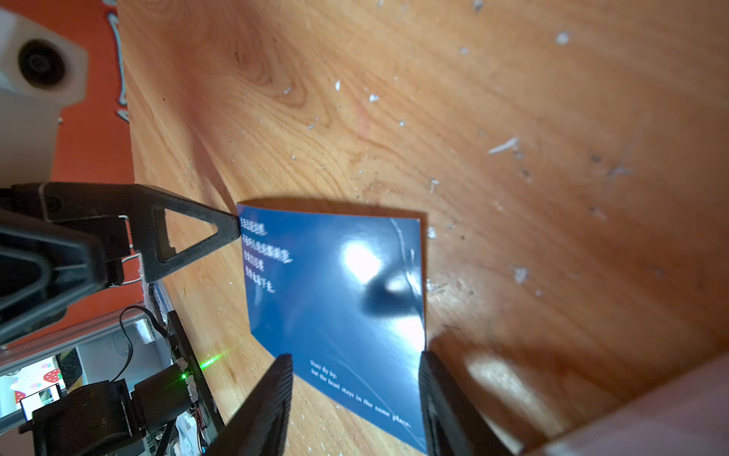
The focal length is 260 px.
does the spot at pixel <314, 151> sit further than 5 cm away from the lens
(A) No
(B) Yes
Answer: (B)
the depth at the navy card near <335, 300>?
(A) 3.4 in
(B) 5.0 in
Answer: (B)
